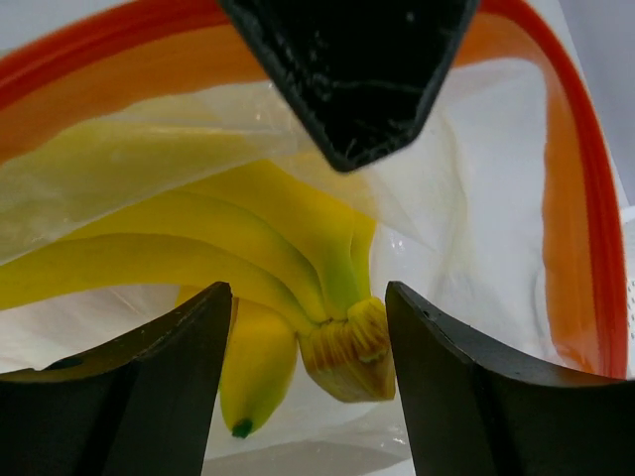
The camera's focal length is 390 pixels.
Relative to the camera, the spot at pixel (476,347) sits at a depth of 9 centimetres.
Taking depth into account, the spot at pixel (228,462) and the spot at pixel (511,220) are 33 centimetres apart.
The z-distance from the camera to the spot at pixel (96,247) is 17 centimetres.
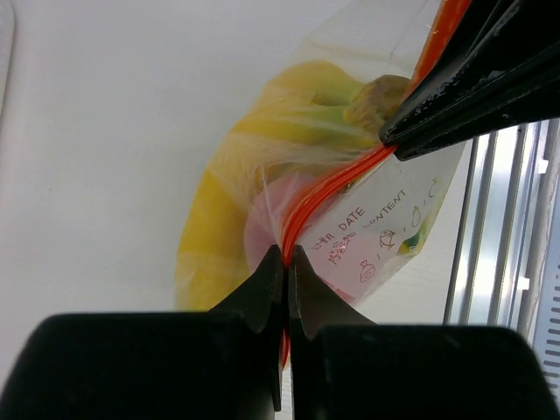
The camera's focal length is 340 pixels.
Relative to the camera, the spot at pixel (45,274) sits at a depth of 34 centimetres.
Taking depth into account, the spot at pixel (12,155) and the spot at pixel (485,77) are 42 centimetres apart.
The z-distance from the camera to the spot at pixel (485,77) is 8 centimetres.
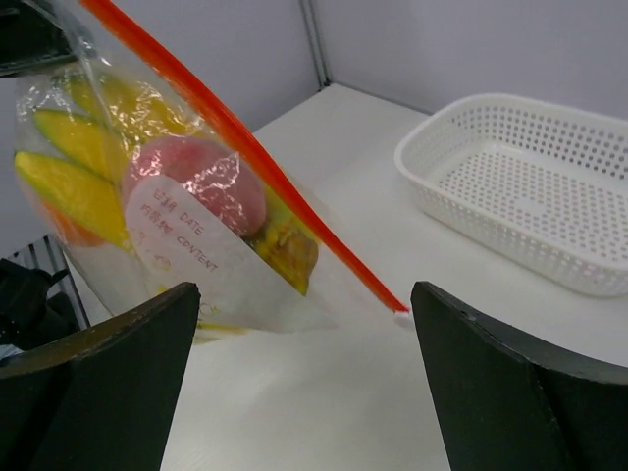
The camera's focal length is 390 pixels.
Relative to the camera, the spot at pixel (207,174) sits at a depth of 18 centimetres.
Taking depth into account, the spot at pixel (216,59) and the spot at pixel (579,373) are 88 centimetres apart.
The z-distance from the camera to the spot at pixel (275,133) is 84 centimetres.
